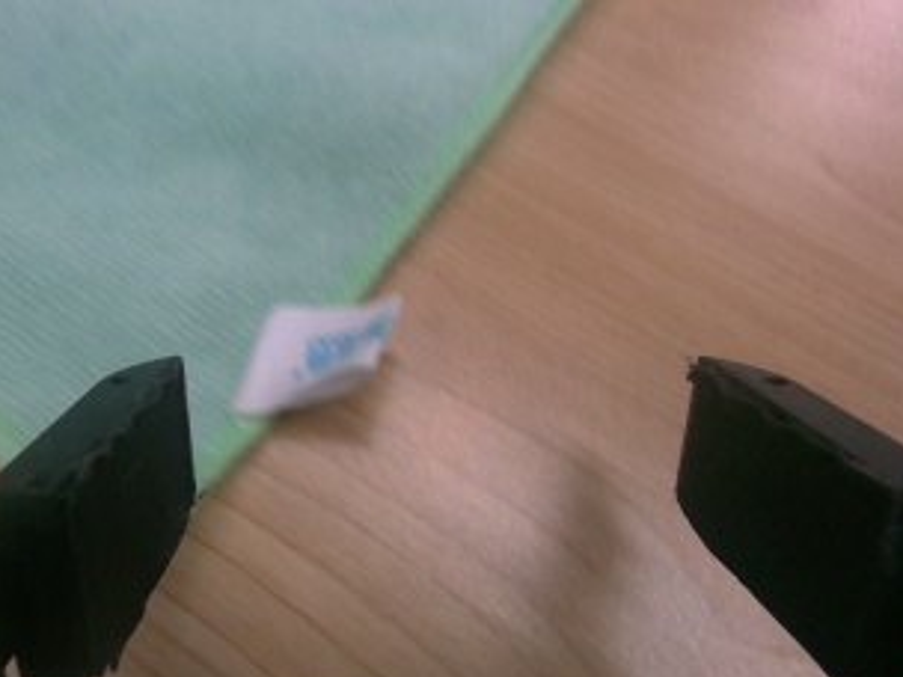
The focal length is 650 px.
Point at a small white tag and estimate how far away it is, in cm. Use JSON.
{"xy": [319, 354], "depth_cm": 13.3}
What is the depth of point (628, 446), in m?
0.126
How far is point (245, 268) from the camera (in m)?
0.141
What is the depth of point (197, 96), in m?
0.160
